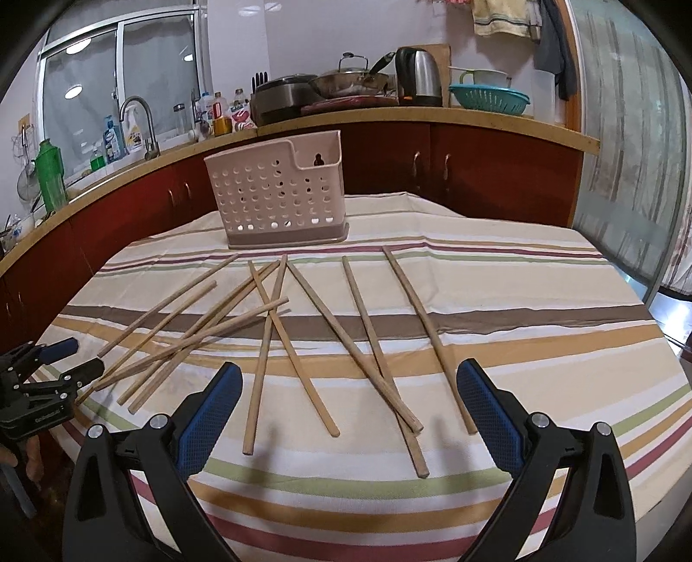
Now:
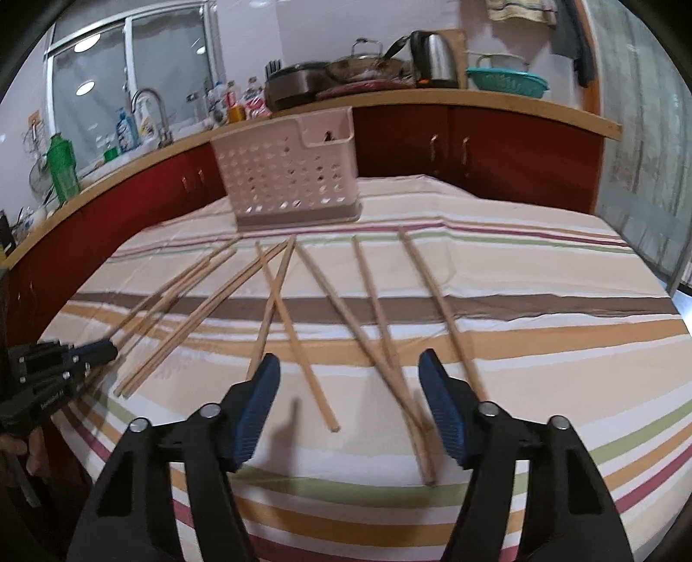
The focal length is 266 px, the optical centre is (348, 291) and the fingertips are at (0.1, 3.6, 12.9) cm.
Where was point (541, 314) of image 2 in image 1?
[517, 327]
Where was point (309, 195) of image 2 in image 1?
[299, 215]
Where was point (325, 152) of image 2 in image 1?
[316, 175]
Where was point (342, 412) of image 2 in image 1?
[341, 420]
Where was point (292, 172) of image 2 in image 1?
[283, 193]
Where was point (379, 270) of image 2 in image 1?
[368, 290]
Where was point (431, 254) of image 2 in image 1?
[415, 274]
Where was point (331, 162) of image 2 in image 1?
[320, 185]
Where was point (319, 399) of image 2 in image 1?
[319, 409]
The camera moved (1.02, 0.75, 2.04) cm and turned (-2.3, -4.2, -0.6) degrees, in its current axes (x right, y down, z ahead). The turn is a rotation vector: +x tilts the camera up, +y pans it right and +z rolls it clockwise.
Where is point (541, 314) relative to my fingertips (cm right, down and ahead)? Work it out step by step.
In image 1: (517, 327)
Lens distortion: too large to triangulate
Depth ≈ 16.9 cm
Right of the camera ≈ 15.4 cm
Down from the camera ≈ 1.9 cm
From the fingertips = (right, down, depth) - fingertips = (15.4, 1.9, 16.9) - (0.1, 3.6, 12.9) = (15.3, -1.7, 4.0) cm
Between the fingers? no
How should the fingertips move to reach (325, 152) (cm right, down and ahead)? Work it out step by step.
In image 1: (316, 175)
Lens distortion: too large to triangulate
Depth ≈ 27.7 cm
Right of the camera ≈ -2.6 cm
Down from the camera ≈ -16.1 cm
From the fingertips = (right, down, depth) - fingertips = (-2.6, -16.1, 27.7) - (0.1, 3.6, 12.9) = (-2.7, -19.7, 14.8) cm
Between the fingers? no
